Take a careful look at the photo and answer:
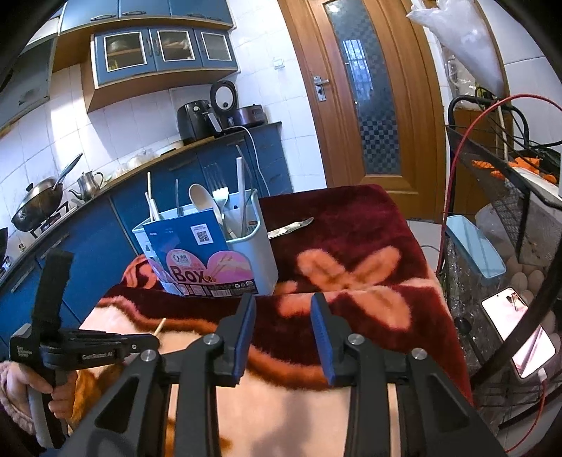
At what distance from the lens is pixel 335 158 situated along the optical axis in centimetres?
135.2

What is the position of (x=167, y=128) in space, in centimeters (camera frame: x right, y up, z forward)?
(-79.1, 79.9, 118.3)

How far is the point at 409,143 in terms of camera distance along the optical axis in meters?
1.051

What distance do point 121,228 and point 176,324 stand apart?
2.138 ft

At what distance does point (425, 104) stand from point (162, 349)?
150.7cm

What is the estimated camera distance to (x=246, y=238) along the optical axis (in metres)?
0.225

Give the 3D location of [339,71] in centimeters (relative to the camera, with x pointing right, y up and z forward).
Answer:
(35.7, 105.8, 97.3)

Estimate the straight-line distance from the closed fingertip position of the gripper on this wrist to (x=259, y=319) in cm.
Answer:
10.6

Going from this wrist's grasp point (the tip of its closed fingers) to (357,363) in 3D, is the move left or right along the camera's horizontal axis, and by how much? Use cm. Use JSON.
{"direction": "right", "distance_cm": 2.6}

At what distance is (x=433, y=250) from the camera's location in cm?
103.7

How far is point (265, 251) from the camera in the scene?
0.262 meters

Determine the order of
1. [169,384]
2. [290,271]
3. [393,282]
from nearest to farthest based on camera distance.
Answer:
[169,384] → [393,282] → [290,271]

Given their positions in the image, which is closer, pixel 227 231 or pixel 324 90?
pixel 227 231

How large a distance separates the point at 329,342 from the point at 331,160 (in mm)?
1472

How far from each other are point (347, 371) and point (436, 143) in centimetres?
143.1

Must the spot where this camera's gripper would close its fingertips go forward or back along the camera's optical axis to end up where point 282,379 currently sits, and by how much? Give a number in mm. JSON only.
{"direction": "forward", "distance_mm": 28}

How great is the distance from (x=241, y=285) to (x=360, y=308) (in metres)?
0.138

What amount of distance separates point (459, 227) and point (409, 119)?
40.63 inches

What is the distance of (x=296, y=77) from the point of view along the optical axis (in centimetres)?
113.8

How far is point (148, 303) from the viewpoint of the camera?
0.285m

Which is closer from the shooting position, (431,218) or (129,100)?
(129,100)

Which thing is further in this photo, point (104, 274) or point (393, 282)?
point (104, 274)

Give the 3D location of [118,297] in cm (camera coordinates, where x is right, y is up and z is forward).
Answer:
(-31.5, -10.2, 31.9)

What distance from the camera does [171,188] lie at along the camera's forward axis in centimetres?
82.5

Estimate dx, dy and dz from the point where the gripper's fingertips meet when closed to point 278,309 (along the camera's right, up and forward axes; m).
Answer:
(-0.005, -0.034, 0.098)

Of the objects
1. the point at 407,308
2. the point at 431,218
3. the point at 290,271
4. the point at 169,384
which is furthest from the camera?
the point at 431,218

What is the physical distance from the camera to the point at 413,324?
0.535 ft
